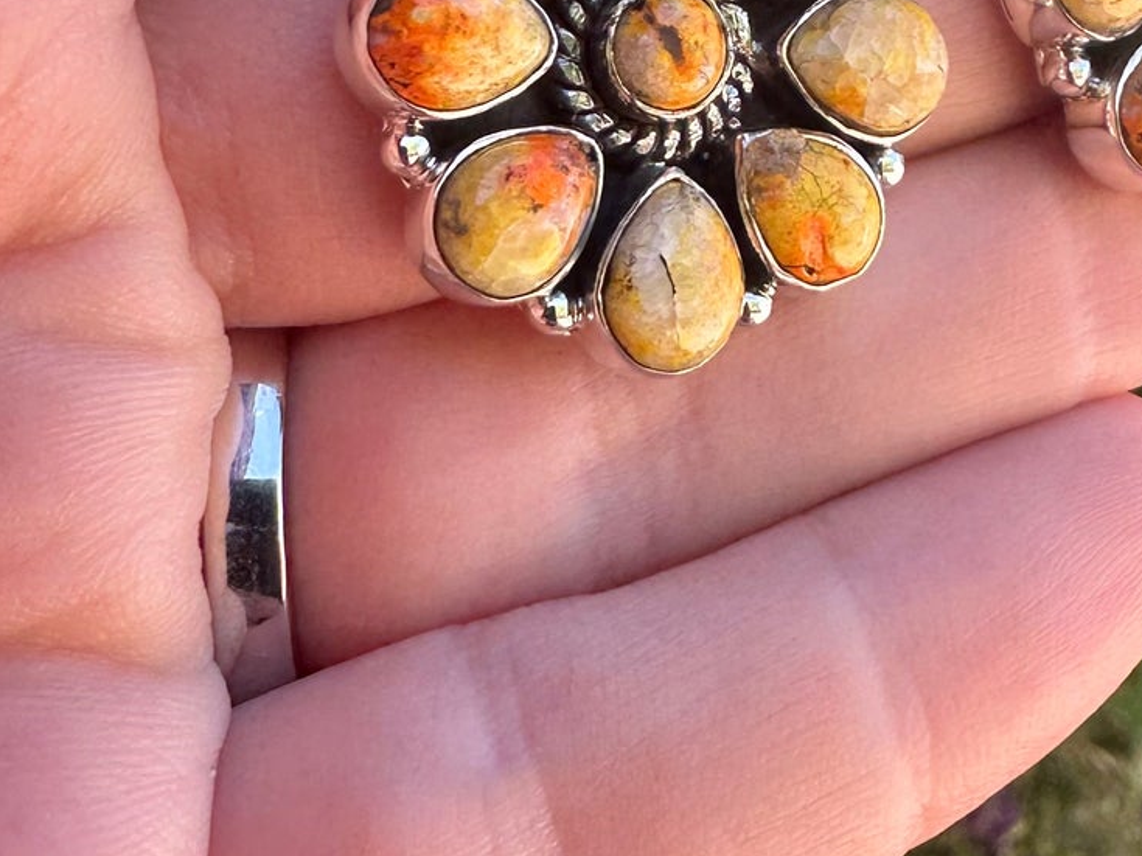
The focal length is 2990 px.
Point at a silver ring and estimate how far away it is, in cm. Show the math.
Location: (250, 522)
Endpoints: (247, 696), (250, 334)
Apparent span = √((250 − 247)² + (696 − 334)²) = 362 px
Real span ≈ 1.8 cm
Distance from the camera = focal length × real span / apparent span = 2990 × 1.8 / 362 = 14.9 cm
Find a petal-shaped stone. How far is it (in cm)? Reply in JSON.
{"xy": [673, 280], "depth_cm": 15.1}
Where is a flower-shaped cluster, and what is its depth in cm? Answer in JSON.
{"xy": [640, 50], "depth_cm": 15.4}
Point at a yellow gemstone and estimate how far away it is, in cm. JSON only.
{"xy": [454, 34], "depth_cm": 14.6}
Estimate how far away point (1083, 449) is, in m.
0.16
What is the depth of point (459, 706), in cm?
14.4
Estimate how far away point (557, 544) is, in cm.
15.5
